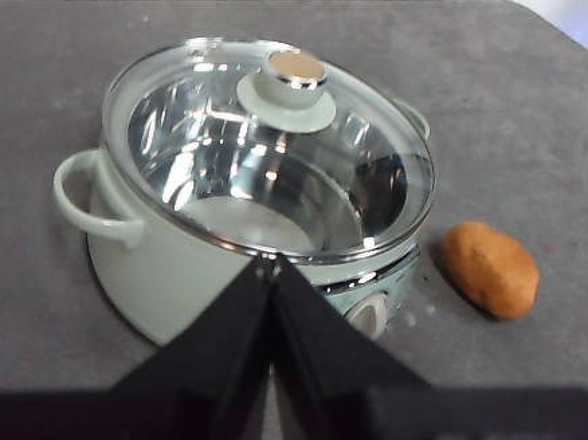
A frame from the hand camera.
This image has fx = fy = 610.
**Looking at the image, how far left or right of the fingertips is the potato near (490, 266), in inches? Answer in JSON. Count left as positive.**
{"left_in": -7.3}

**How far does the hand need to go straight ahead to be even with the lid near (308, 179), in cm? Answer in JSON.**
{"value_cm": 37.7}

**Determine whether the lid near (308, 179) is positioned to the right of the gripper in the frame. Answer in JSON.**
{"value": true}

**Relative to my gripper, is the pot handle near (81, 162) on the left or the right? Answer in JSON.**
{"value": "left"}

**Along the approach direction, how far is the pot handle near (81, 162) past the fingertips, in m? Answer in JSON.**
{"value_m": 0.251}

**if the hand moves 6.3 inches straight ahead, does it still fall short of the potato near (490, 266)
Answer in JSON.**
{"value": true}

